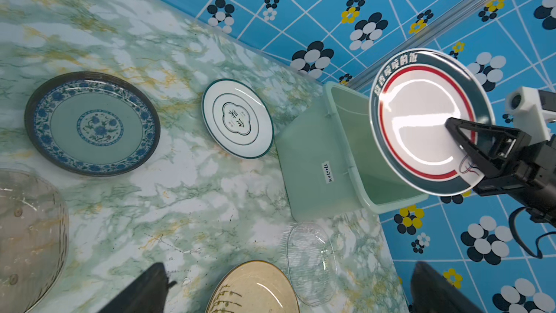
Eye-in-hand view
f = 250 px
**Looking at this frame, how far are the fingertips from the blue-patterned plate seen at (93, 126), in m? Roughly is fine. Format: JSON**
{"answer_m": 0.38}

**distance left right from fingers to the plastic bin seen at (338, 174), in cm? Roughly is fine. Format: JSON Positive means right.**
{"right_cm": 10}

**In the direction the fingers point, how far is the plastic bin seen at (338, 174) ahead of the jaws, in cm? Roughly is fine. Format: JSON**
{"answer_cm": 31}

